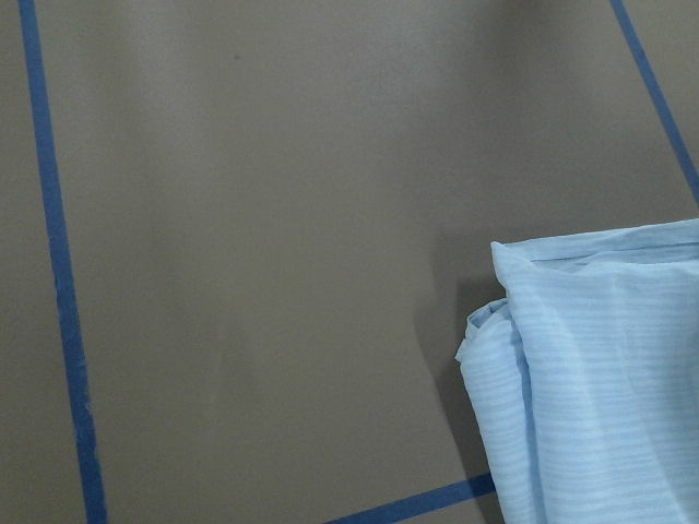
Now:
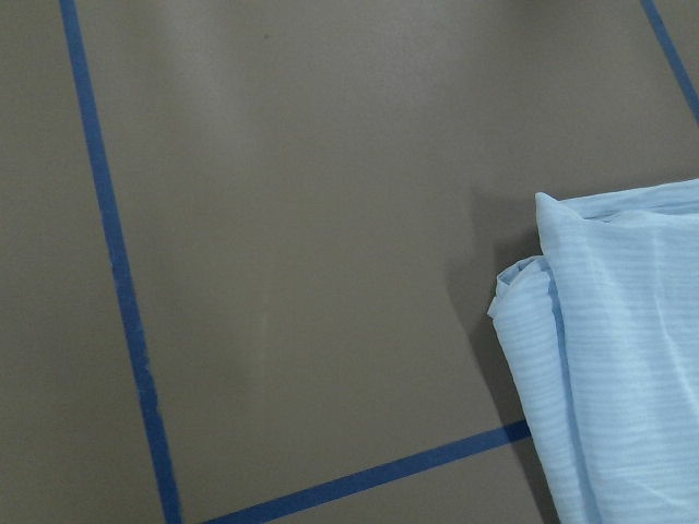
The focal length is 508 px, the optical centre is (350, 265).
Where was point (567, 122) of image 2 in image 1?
[546, 158]
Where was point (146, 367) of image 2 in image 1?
[87, 406]
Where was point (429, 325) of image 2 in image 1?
[394, 368]
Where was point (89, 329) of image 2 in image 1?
[26, 362]
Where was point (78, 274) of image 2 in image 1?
[18, 302]
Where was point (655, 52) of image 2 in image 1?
[639, 89]
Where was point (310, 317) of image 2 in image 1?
[267, 356]
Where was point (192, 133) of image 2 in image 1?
[151, 155]
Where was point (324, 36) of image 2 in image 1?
[297, 58]
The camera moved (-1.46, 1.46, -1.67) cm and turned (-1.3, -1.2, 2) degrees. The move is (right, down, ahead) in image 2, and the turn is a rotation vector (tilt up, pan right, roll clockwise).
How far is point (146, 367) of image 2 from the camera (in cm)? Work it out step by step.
In image 1: (87, 406)
Lens distortion: small
With the camera's turn undone = (87, 406) rotated by (1.3, 1.2, -2) degrees = (107, 401)
Shift in x = 107 - 146 = -39 px
Pixels from centre = 107 - 350 = -243 px
Depth = (focal length * move right - pixels from centre * move ahead) / shift = (508 * (-1.46) - (-243) * (-1.67)) / (-39) = (-741.68 - 405.81) / (-39) = -1147.49 / (-39) = 29.4 cm
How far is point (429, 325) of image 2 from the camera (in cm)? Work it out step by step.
In image 1: (394, 368)
Lens distortion: small
With the camera's turn undone = (394, 368) rotated by (1.3, 1.2, -2) degrees = (408, 354)
Shift in y = 354 - 325 = 29 px
Pixels from centre = 354 - 265 = 89 px
Depth = (focal length * move down - pixels from centre * move ahead) / shift = (508 * 1.46 - 89 * (-1.67)) / 29 = (741.68 - (-148.63)) / 29 = 890.31 / 29 = 30.7 cm
